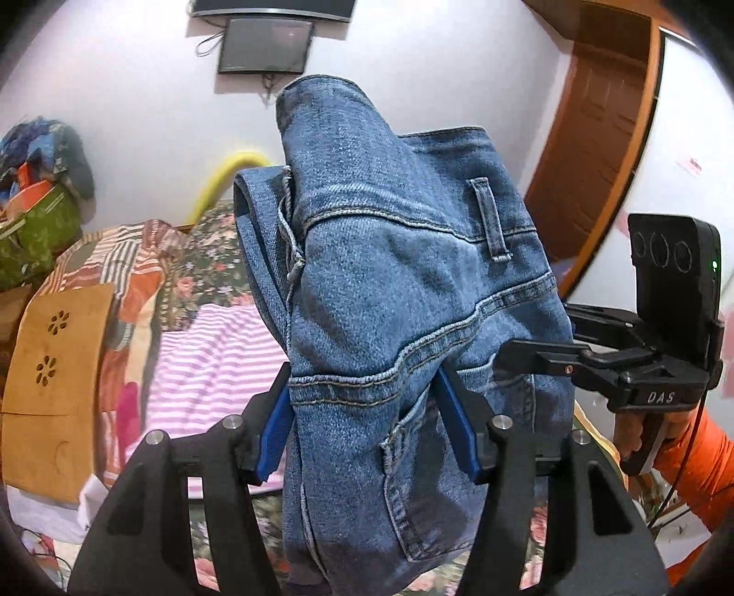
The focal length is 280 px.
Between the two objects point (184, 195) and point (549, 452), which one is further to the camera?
point (184, 195)

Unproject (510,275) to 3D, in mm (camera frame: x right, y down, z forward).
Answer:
(83, -12, 149)

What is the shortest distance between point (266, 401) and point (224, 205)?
0.775m

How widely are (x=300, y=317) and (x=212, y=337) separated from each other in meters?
0.347

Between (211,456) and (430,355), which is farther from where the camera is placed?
(430,355)

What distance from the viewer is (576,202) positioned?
1.566 metres

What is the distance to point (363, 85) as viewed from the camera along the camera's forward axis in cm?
115.6

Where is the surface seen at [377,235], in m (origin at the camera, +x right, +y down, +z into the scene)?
(0.003, -0.020, 0.093)

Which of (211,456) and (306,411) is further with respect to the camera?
(306,411)

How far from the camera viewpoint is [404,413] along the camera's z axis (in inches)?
3.83

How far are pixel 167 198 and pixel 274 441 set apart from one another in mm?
1560

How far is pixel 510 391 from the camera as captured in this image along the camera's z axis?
0.143 meters

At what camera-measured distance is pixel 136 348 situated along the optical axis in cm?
39.9

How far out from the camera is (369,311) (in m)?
0.088

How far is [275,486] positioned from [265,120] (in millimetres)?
1425

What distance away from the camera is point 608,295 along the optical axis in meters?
1.036

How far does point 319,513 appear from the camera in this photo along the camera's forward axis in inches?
3.01
